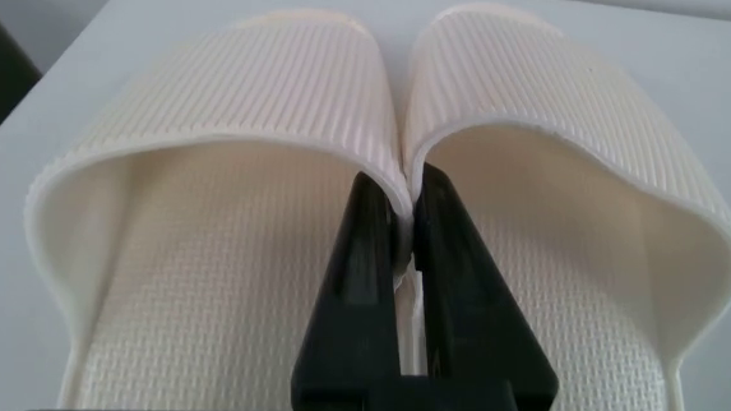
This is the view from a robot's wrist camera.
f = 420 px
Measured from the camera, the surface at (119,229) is 15.9 cm away.
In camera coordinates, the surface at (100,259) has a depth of 15.5 cm.
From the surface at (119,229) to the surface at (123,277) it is 1.8 cm.
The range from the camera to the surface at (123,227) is 16.0 cm.
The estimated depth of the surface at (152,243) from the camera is 15.9 cm.
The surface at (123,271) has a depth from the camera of 15.8 cm.
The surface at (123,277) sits 15.7 cm from the camera.
